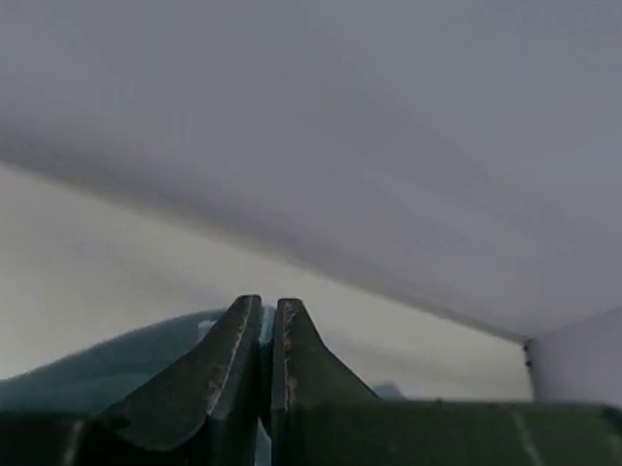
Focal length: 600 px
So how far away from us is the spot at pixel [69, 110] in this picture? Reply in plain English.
The camera is separated from the spot at pixel [69, 110] by 606 millimeters.
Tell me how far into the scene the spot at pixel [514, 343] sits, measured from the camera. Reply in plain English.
The spot at pixel [514, 343] appears at a camera distance of 1099 millimeters.
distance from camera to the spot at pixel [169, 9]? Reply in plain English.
Along the camera's viewing axis, the spot at pixel [169, 9] is 506 millimeters out.
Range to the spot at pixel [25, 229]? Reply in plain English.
The spot at pixel [25, 229] sits 641 millimeters from the camera.
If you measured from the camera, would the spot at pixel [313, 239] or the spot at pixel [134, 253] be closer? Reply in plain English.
In the depth comparison of the spot at pixel [313, 239] and the spot at pixel [134, 253], the closer one is the spot at pixel [134, 253].
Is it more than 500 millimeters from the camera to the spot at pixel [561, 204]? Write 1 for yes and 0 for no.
1
